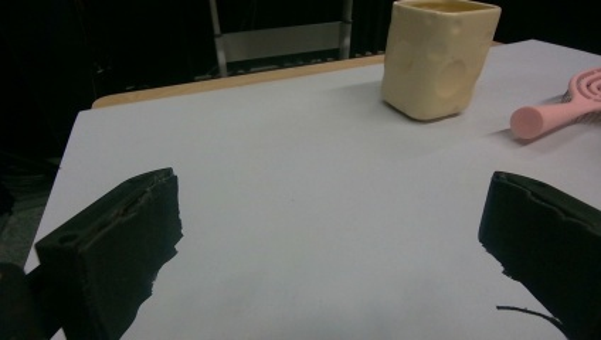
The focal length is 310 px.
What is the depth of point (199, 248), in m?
0.205
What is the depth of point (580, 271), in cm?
6.3
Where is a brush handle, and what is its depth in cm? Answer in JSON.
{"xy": [550, 118], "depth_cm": 29.2}
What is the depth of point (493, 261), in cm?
19.3
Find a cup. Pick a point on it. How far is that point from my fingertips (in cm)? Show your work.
Where the fingertips would meet: at (326, 190), depth: about 11.4 cm
Cup: at (437, 57), depth: about 29.3 cm
Ahead = object depth - fingertip depth = 29.3 - 11.4 = 17.9 cm
Right of the fingertips: about 12.1 cm
Down from the fingertips: about -11.6 cm
Total distance = sqrt(ahead^2 + right^2 + down^2) = sqrt(17.9^2 + 12.1^2 + (-11.6)^2) = 24.5 cm
